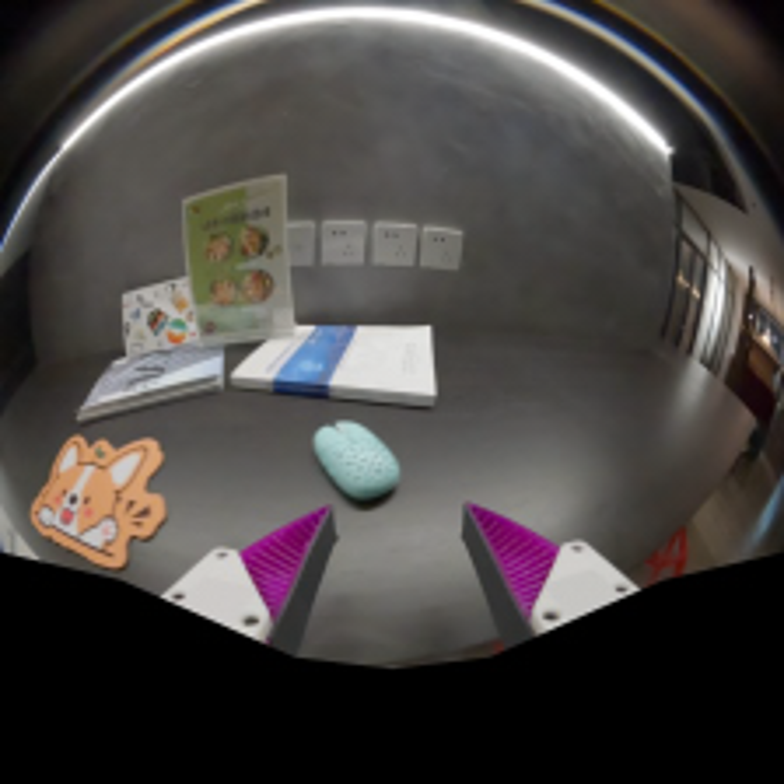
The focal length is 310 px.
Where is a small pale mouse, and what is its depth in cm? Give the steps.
Location: (358, 460)
Edges: (334, 481), (376, 439)
Apparent span = sqrt((376 - 334)^2 + (481 - 439)^2) = 59 px
Real span: about 5.6 cm
Depth = focal length * real span / apparent span = 310 * 5.6 / 59 = 29.4 cm
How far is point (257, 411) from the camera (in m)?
0.374
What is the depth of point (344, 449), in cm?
28.1
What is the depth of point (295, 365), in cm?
44.1
